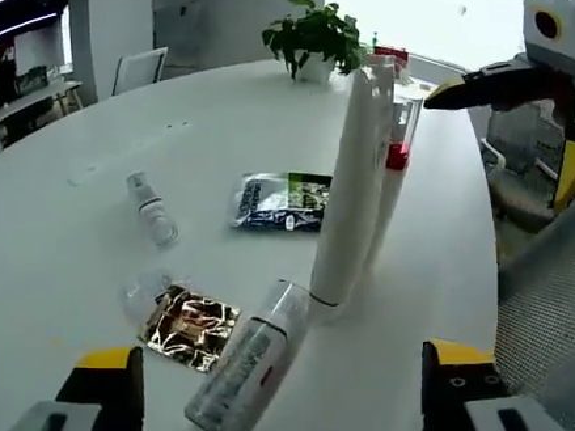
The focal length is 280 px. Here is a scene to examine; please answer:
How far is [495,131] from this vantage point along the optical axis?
3.874ft

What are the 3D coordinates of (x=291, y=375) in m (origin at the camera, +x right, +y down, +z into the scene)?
(0.003, 0.111, 0.170)

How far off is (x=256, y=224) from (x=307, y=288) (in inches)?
3.66

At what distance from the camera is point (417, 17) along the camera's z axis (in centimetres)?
163.0

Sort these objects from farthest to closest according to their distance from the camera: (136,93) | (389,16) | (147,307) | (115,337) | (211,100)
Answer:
(389,16), (136,93), (211,100), (147,307), (115,337)

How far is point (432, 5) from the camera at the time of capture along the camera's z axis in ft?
4.912

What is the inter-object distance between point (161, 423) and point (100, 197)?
1.010 ft

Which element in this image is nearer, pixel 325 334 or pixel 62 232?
pixel 325 334

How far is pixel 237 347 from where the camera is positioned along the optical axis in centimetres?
15.8

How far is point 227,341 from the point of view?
18.6 cm

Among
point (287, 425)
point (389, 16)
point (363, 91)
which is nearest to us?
point (363, 91)

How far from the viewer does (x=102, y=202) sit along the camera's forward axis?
12.31 inches

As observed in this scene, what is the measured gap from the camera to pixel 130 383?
0.222 ft

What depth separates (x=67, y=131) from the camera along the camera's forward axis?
555 millimetres

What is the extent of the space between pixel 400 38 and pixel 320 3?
0.758 meters

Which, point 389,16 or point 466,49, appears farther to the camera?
point 389,16

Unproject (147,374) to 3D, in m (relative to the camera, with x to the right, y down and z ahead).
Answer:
(-0.101, 0.114, 0.157)

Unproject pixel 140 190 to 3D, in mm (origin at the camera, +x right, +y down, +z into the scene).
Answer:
(-169, -29, 286)

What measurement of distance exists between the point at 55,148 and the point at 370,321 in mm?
711

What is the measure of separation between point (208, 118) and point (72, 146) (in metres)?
0.327

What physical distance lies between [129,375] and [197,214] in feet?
0.797

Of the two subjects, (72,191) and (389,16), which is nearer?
(72,191)

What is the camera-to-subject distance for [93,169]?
15.01 inches
